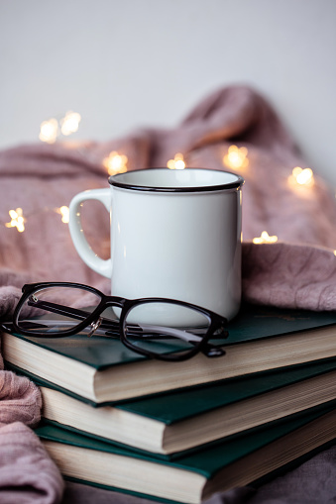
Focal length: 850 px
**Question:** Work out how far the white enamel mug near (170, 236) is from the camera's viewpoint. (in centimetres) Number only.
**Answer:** 52

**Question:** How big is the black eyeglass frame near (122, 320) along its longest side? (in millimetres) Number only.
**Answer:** 125

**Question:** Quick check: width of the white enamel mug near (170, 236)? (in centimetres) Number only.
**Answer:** 8

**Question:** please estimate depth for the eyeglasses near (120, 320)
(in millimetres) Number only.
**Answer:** 499

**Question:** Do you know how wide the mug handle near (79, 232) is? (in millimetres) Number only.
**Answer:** 30

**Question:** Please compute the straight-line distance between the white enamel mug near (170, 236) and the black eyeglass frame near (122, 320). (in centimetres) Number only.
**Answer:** 6

